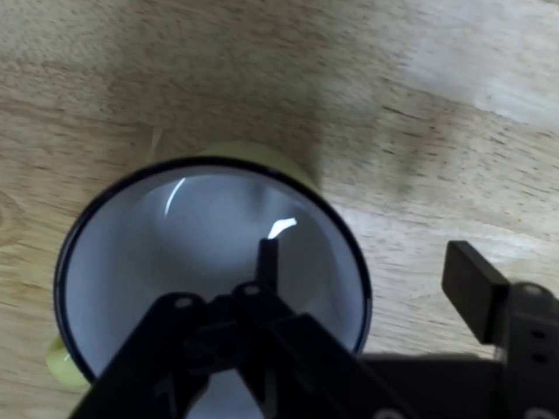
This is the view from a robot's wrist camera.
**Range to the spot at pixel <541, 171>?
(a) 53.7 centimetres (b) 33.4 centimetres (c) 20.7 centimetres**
(c)

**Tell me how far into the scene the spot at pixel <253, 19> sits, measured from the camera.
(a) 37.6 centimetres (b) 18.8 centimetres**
(b)

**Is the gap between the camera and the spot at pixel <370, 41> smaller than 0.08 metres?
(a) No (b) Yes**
(a)

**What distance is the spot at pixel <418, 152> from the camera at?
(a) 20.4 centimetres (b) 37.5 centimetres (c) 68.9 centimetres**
(a)

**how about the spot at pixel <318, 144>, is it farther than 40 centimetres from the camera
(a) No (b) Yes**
(a)

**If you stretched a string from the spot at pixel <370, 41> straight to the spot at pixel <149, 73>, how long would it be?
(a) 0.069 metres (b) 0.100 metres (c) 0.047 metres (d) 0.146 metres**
(b)

